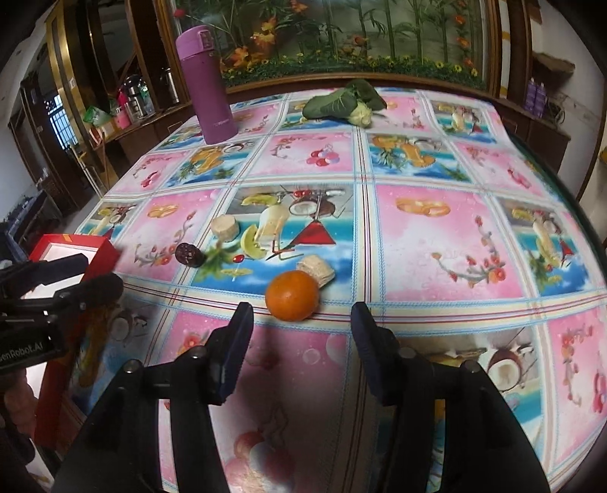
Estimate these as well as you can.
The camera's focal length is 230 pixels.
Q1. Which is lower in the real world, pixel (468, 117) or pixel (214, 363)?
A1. pixel (468, 117)

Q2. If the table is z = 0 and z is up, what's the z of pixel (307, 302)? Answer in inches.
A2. 0.8 in

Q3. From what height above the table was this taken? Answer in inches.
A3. 5.3 in

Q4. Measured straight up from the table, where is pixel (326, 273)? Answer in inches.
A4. 0.6 in

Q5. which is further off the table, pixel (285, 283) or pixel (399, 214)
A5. pixel (285, 283)

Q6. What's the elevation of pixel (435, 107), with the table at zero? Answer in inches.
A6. 0.9 in

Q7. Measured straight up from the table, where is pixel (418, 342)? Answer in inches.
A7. 0.0 in

